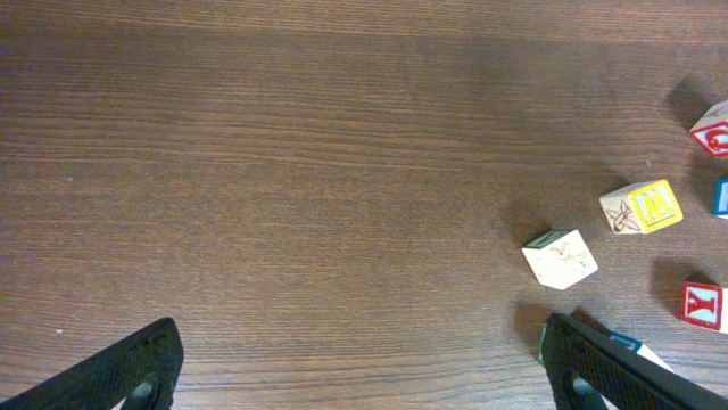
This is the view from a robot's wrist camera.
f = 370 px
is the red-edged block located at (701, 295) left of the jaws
No
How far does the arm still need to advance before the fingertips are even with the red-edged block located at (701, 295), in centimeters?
Looking down the gripper's axis, the fingertips are behind the red-edged block located at (701, 295) by 14 centimeters.
